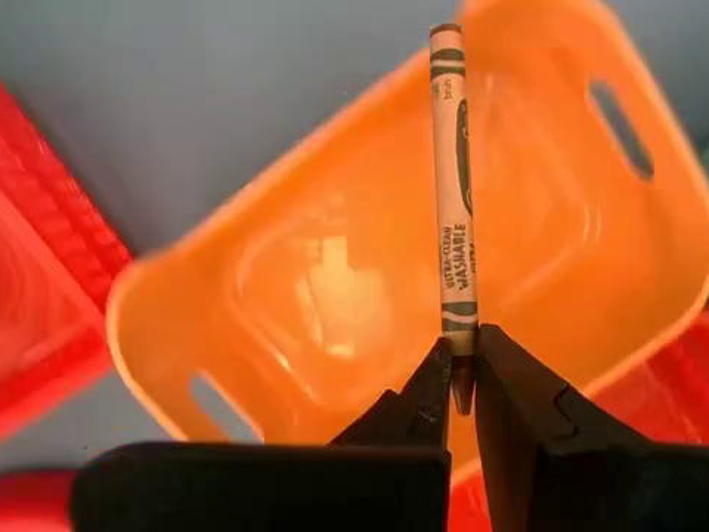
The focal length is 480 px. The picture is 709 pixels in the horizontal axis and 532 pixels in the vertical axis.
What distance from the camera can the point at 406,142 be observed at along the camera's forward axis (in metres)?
0.170

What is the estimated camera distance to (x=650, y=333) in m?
0.122

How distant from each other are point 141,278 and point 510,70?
0.402 ft

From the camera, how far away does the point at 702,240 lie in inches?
4.46

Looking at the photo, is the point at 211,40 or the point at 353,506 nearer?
the point at 353,506

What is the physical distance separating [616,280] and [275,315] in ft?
0.403

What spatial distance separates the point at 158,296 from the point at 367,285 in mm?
74

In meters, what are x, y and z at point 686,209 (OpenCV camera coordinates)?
(0.085, -0.015, 0.115)

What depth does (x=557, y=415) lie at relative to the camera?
6.4 centimetres

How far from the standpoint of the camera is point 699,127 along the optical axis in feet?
0.548

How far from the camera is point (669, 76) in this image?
164mm

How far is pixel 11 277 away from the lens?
0.186 metres

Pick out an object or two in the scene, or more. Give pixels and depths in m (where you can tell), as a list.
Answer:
- orange tray (276, 296): 0.183 m
- orange-tan crayon (449, 176)

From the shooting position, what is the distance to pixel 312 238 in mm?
177

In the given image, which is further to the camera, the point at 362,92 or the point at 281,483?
the point at 362,92

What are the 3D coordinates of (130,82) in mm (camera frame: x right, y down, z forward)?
(-77, -64, 174)

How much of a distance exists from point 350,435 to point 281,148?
0.134 metres

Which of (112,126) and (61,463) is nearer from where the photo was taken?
(112,126)
